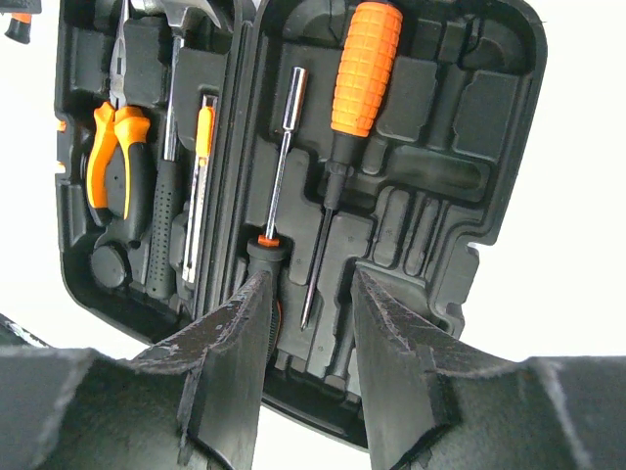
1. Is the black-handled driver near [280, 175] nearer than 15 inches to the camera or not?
yes
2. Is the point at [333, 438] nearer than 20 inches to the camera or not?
yes
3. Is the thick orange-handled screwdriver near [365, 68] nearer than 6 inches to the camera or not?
no
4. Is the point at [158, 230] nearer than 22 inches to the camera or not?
yes
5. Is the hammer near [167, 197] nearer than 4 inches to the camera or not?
no
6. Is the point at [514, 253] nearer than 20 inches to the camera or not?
yes
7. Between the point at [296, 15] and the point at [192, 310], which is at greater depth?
the point at [192, 310]
